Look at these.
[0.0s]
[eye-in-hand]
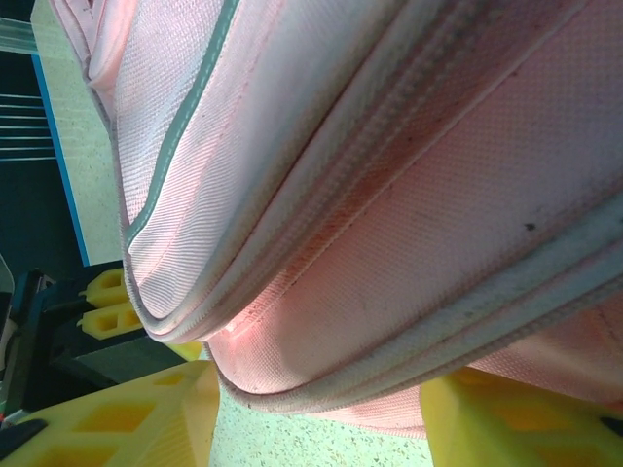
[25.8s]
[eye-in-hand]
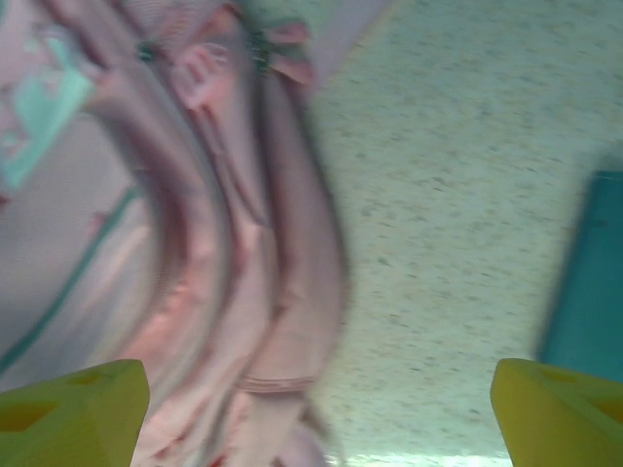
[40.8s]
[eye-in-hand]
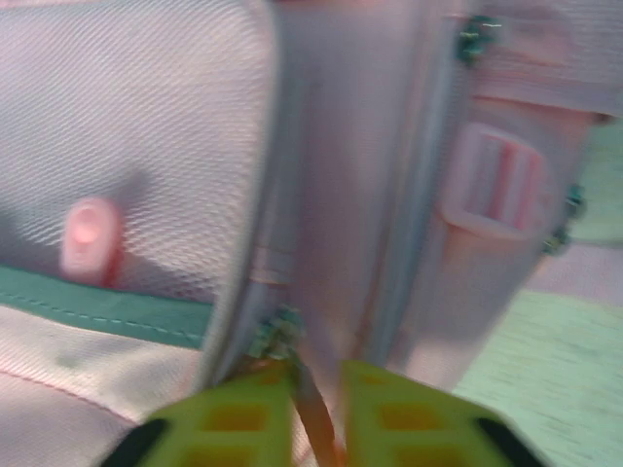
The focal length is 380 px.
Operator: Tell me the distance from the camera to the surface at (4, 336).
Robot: I'd say 12 centimetres.
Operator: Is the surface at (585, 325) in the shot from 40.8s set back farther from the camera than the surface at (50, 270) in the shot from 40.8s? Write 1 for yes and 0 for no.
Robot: 1
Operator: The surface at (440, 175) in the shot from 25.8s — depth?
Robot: 22 centimetres or so.
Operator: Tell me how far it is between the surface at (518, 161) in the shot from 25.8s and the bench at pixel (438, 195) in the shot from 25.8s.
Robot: roughly 4 centimetres
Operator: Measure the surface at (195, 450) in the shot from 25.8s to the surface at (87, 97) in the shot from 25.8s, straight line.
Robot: Approximately 23 centimetres.
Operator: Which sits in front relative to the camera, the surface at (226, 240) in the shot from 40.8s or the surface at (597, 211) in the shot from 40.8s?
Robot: The surface at (226, 240) in the shot from 40.8s sits closer.
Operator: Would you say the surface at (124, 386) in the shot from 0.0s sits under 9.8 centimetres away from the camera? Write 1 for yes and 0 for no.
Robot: 1
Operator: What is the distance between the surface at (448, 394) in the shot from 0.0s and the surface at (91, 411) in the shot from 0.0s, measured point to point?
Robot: My estimate is 7 centimetres.
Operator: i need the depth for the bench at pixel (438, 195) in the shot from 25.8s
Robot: 22 centimetres, roughly.
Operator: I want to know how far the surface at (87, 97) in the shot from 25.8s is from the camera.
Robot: It's 24 centimetres away.
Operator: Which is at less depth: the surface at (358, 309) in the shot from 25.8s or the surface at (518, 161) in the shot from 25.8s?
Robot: Closer: the surface at (518, 161) in the shot from 25.8s
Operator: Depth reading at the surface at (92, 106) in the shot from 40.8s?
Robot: It's roughly 13 centimetres from the lens.
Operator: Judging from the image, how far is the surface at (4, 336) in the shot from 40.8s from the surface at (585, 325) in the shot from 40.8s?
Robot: I'd say 23 centimetres.
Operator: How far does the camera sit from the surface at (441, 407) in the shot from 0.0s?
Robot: Roughly 8 centimetres.
